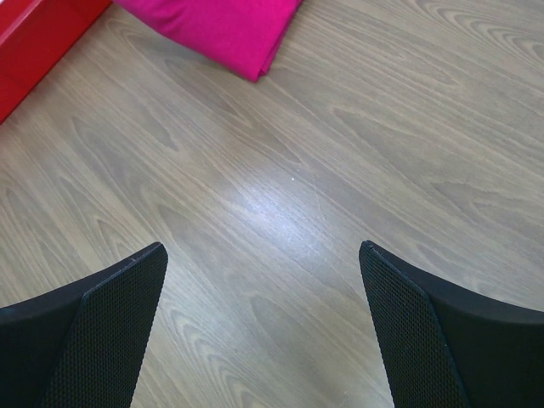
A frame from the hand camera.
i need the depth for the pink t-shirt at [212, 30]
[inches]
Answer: 15.6in
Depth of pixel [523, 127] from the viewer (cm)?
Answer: 31.7cm
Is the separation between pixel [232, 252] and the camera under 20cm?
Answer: nope
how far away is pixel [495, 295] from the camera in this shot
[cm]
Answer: 27.9cm
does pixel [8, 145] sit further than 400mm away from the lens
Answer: yep
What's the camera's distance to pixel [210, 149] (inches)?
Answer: 15.7in
